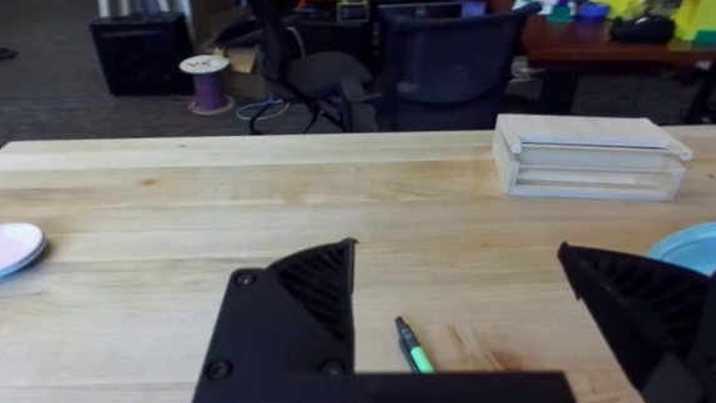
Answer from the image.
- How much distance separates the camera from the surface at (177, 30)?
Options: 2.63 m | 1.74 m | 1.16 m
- 2.63 m
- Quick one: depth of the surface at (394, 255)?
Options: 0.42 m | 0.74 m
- 0.42 m
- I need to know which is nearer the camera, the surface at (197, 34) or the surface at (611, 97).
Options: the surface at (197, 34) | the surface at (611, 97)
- the surface at (611, 97)
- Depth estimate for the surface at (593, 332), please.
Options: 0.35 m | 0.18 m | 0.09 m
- 0.35 m
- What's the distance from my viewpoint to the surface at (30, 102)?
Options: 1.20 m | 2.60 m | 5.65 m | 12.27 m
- 2.60 m
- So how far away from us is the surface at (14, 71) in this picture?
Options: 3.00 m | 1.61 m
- 3.00 m
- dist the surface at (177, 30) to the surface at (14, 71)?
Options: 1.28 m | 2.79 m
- 1.28 m
